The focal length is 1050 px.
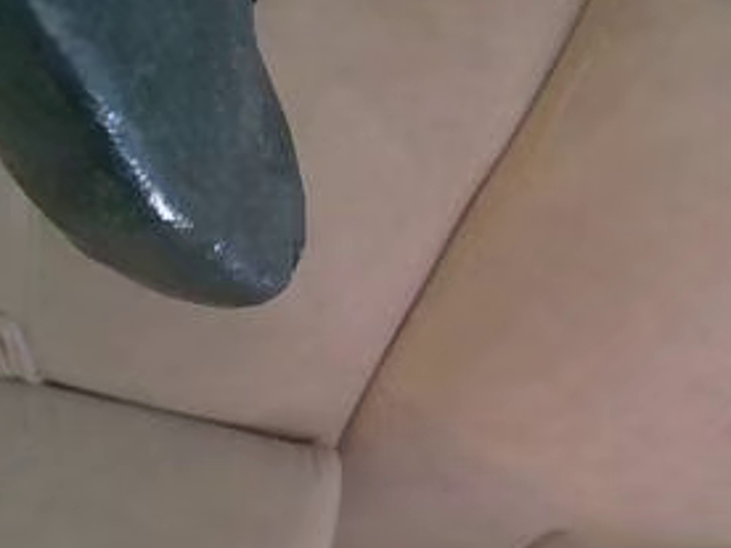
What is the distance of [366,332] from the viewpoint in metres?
0.879

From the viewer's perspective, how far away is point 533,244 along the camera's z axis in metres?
0.769

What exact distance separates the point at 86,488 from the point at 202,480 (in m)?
0.097

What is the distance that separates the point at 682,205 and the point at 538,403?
10.16 inches

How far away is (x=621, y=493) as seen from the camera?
39.87 inches

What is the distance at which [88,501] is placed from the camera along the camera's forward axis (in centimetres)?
94.0

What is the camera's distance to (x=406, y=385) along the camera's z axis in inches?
36.66

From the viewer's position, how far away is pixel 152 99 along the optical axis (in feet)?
0.239

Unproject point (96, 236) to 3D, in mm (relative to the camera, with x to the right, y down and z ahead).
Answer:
(-20, -3, 84)

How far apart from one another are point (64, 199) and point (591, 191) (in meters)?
0.662

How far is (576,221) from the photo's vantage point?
739 millimetres

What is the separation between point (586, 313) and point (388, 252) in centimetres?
16.0

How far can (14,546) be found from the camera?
92.1cm

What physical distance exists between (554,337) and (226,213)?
76.8 centimetres

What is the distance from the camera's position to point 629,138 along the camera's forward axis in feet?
2.201

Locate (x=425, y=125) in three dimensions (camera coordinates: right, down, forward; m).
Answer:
(0.039, -0.094, 0.687)

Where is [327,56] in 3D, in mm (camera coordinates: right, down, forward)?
(-20, -126, 642)
